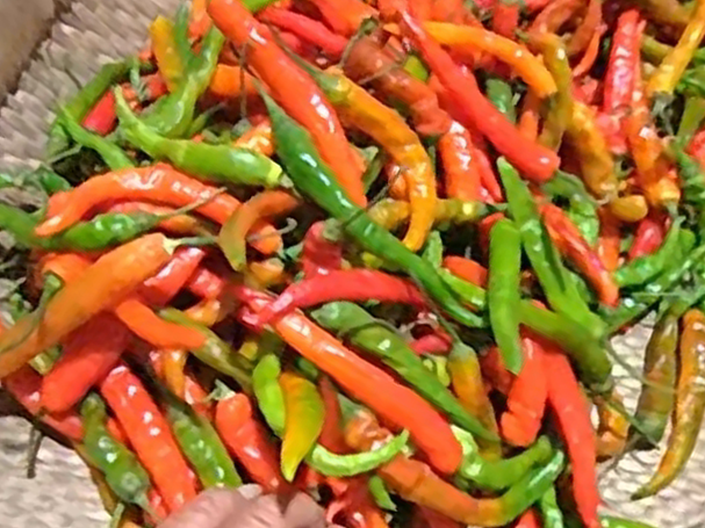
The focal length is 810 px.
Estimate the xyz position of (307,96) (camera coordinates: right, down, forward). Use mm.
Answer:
(-19, -69, 333)

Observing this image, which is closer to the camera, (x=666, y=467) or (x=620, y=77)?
(x=666, y=467)

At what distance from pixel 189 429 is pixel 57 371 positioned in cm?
5.9

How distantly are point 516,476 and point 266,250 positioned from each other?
13.9 centimetres

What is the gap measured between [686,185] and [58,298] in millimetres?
319

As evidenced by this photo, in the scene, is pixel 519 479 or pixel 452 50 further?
pixel 452 50

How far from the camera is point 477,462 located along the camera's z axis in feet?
1.07

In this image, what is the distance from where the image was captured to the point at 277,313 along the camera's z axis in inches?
11.88

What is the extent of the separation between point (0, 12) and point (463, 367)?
264 mm

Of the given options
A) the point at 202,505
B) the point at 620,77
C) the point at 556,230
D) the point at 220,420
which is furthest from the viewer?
the point at 620,77

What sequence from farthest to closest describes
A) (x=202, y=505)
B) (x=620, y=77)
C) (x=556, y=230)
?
(x=620, y=77)
(x=556, y=230)
(x=202, y=505)

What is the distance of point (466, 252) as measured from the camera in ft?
1.29

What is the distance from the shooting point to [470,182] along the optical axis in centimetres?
39.4

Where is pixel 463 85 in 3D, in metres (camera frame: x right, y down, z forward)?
(0.053, -0.084, 0.381)

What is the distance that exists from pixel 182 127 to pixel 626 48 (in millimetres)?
252

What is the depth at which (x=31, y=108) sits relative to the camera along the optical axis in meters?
0.39

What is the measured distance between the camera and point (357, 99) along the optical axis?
33.9 cm

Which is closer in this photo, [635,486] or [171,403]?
[171,403]

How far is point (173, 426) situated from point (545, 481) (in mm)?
154

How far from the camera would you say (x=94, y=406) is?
0.33m

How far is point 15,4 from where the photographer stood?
1.232ft

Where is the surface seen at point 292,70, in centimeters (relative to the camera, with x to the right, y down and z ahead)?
(-2.5, -8.0, 33.2)

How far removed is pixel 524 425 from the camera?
34.1cm
